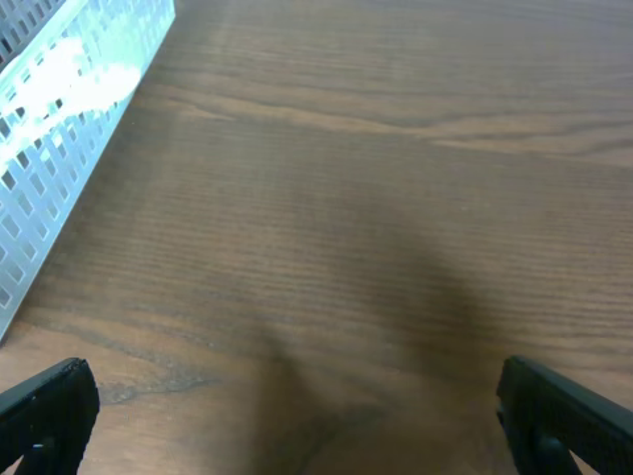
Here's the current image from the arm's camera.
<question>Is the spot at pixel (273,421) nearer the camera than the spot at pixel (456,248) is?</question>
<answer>yes</answer>
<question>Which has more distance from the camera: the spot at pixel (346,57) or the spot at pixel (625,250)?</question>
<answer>the spot at pixel (346,57)</answer>
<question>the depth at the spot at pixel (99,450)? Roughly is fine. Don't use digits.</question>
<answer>eighteen centimetres</answer>
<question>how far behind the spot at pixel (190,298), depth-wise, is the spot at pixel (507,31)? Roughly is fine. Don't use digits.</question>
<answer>seventeen centimetres</answer>
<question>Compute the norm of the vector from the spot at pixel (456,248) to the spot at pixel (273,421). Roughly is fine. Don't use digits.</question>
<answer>fourteen centimetres</answer>
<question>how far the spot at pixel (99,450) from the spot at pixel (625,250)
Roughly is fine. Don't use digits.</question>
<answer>thirty centimetres</answer>
